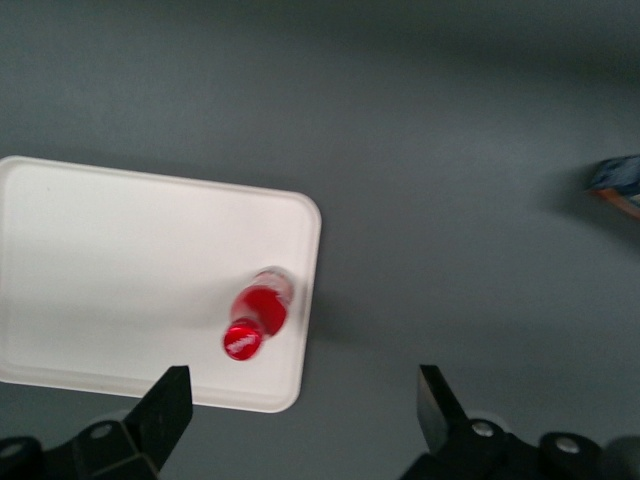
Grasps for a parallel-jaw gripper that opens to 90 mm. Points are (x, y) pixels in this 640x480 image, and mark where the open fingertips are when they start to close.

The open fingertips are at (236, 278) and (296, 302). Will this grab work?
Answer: No

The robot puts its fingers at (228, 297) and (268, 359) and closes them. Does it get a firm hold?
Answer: Yes

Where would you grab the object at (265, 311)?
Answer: [[222, 308], [280, 334]]

